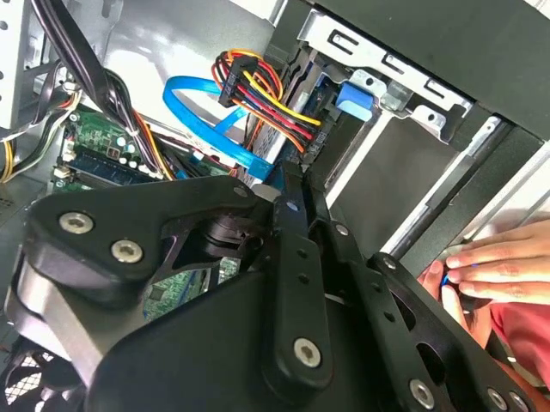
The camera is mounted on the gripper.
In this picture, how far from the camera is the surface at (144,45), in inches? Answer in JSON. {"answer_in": 11.1}
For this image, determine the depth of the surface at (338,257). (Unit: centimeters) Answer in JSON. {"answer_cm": 10.9}
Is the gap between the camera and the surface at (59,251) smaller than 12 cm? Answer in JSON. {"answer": true}
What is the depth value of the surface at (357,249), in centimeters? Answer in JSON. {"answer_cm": 11.8}
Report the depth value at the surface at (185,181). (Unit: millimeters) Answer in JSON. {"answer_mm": 100}
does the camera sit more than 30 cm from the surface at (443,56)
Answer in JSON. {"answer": false}
